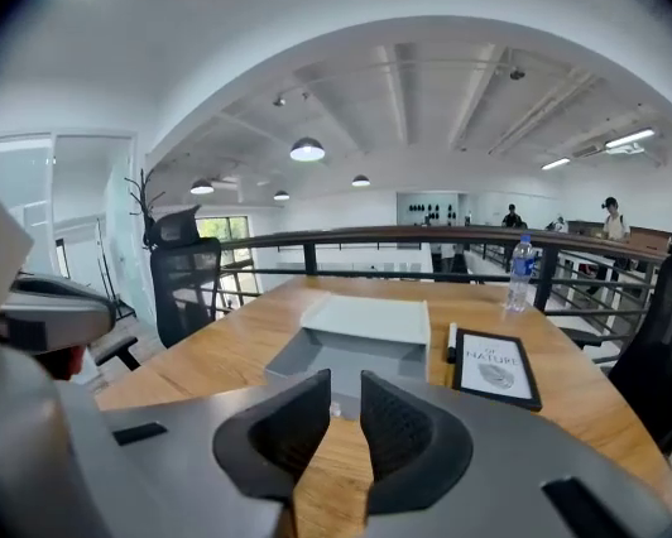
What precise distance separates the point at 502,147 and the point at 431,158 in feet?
6.78

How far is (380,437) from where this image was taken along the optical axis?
0.07 meters

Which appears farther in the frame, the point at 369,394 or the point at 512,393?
the point at 512,393

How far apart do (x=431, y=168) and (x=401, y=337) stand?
20.654 feet

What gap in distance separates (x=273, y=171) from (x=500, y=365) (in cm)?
701.0

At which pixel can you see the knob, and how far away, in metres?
[336, 409], 0.225 metres

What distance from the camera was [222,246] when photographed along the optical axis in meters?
1.36

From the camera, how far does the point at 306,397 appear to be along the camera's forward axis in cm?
7.5

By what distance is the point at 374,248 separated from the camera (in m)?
6.16

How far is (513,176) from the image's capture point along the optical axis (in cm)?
410.1

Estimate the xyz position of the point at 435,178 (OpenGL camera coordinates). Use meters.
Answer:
(2.976, 2.801, -5.090)

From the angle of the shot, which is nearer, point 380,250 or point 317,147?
point 317,147

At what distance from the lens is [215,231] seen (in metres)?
5.87

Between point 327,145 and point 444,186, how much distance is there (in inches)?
145.17

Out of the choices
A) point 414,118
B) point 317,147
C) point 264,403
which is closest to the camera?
point 264,403

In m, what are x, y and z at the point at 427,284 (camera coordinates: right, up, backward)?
(0.382, -0.064, -0.739)

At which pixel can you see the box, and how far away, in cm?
[355, 334], 32.4 cm

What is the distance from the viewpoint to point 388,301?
1.428ft

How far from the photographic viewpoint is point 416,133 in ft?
14.26
